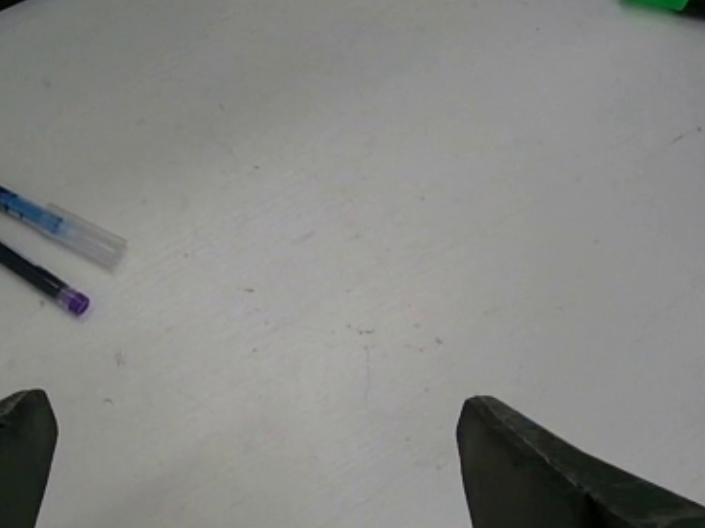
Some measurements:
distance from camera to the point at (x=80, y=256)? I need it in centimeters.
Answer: It's roughly 33.8 cm from the lens.
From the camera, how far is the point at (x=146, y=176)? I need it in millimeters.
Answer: Its depth is about 358 mm.
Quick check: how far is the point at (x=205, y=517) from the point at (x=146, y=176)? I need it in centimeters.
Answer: approx 16.4 cm
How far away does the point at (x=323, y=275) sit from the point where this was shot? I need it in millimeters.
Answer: Roughly 351 mm from the viewpoint.
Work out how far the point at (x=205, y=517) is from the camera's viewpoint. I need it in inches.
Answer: It's 11.9 in away.
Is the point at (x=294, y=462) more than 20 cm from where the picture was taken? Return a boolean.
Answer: True
